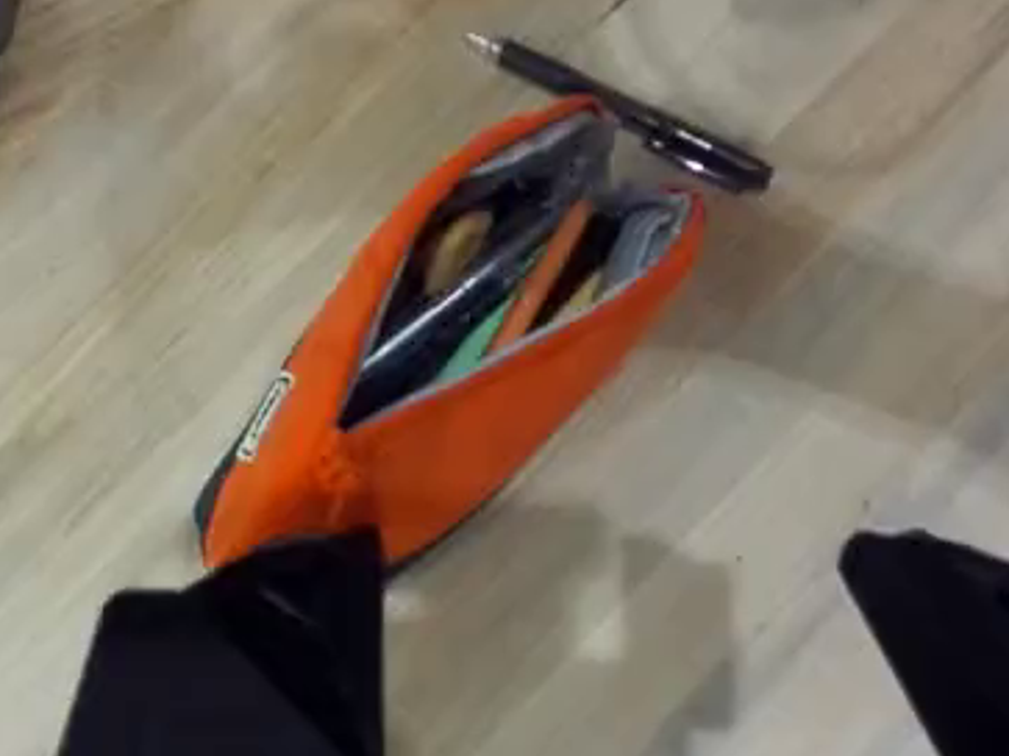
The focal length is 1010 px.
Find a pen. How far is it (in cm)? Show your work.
Location: (699, 148)
Edge pixels: (467, 36), (765, 185)
Span in the image = √((765 − 467)² + (185 − 36)²) = 333 px
Physical span ≈ 14.4 cm
Depth = focal length × physical span ÷ span in the image = 1010 × 14.4 ÷ 333 = 43.7 cm
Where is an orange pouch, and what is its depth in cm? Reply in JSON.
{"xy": [396, 471], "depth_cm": 34.5}
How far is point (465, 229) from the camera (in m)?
0.40
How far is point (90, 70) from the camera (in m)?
0.45
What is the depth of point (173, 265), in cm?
43.5
